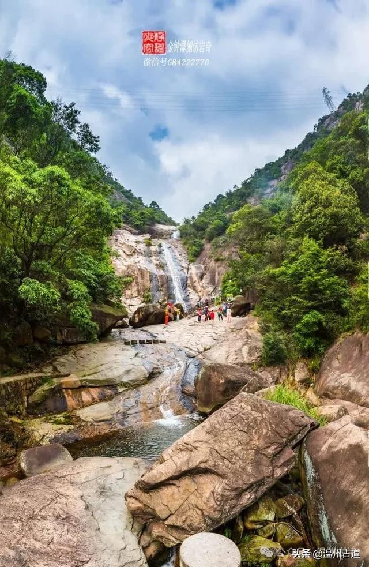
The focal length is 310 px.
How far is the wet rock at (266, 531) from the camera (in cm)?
564.5
